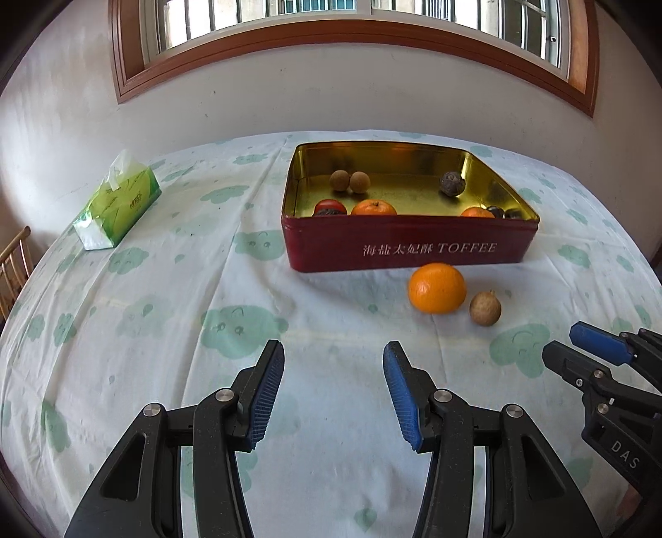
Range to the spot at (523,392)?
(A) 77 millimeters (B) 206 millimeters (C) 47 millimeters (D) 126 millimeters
D
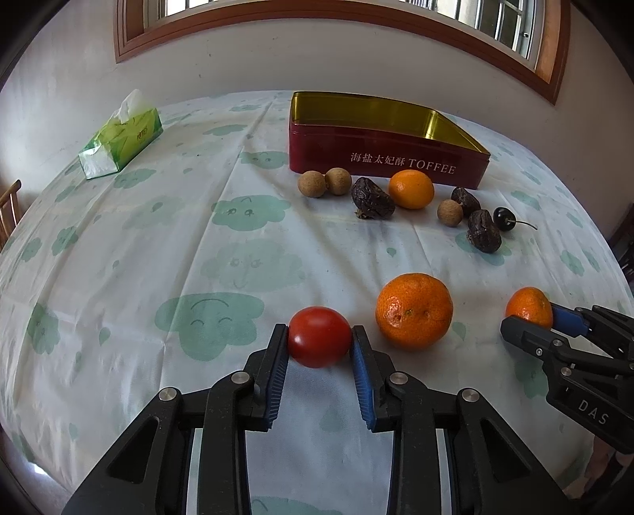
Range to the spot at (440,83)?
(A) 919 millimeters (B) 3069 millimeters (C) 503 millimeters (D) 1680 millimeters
C
